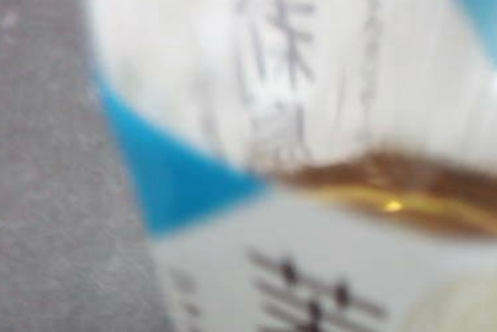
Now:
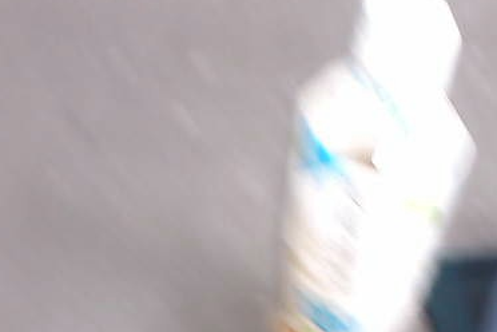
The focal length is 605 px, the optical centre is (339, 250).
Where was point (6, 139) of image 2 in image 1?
out of view
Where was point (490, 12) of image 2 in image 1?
out of view
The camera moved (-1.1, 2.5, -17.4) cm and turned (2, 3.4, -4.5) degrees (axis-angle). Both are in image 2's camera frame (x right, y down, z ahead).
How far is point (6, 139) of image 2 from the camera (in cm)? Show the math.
Same point in image 1: out of view, so can't triangulate
Estimated depth ≈ 41.8 cm
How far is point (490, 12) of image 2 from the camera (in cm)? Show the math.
Same point in image 1: out of view, so can't triangulate
Estimated depth ≈ 64.3 cm
